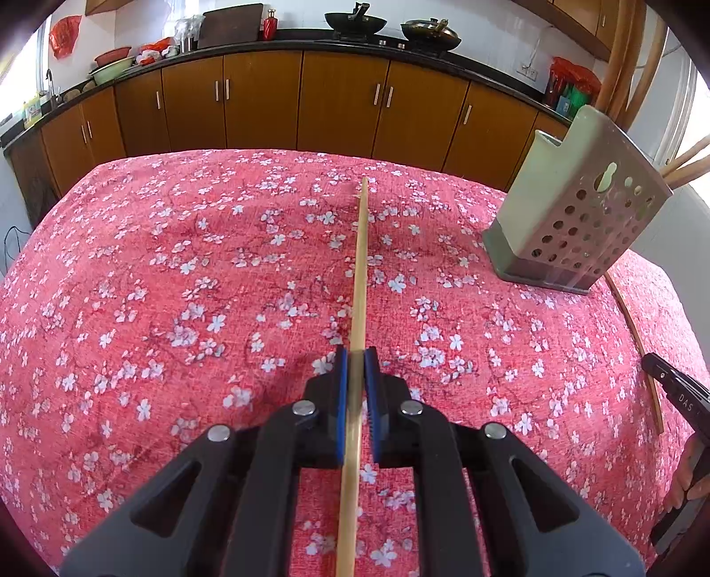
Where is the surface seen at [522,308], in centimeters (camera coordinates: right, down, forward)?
(11.9, 1.3, 16.6)

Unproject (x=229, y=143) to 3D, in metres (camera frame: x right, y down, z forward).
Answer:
(-0.643, -0.756, 1.159)

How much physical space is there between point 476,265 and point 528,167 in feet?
0.276

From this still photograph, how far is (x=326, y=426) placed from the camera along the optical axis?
6.7 cm

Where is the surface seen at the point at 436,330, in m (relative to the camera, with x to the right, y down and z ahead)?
(0.046, 0.023, 0.146)

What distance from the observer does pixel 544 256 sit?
16.6 centimetres

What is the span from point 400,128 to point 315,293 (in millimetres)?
1265

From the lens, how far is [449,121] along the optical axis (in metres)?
1.066

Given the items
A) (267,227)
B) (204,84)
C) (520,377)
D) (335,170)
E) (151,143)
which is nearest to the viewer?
(520,377)

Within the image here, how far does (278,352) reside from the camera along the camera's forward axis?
12.4cm

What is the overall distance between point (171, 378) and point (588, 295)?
334 mm

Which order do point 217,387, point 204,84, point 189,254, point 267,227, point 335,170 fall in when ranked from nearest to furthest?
point 217,387 < point 189,254 < point 267,227 < point 335,170 < point 204,84

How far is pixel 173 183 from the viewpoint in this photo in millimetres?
199

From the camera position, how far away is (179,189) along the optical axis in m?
0.194

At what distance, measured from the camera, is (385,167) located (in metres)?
0.258

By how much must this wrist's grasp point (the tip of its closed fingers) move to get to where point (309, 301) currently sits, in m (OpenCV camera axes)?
(-0.024, -0.028, 0.014)

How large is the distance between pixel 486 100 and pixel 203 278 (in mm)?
1398

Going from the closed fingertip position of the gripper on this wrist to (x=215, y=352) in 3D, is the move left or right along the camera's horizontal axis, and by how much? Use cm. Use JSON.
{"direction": "left", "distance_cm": 6.7}

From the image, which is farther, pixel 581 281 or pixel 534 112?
pixel 534 112

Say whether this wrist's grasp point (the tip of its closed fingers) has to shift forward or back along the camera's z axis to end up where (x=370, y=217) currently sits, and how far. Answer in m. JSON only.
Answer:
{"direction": "forward", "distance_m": 0.069}

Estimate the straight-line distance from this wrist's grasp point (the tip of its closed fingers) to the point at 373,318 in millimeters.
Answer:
27

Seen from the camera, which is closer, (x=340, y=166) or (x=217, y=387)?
(x=217, y=387)

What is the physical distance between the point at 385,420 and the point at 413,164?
141.9 cm

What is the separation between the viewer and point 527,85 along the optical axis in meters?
1.180

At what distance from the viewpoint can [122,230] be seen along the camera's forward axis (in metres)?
0.155

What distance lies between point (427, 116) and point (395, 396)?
1337 millimetres

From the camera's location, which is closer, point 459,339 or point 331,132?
point 459,339
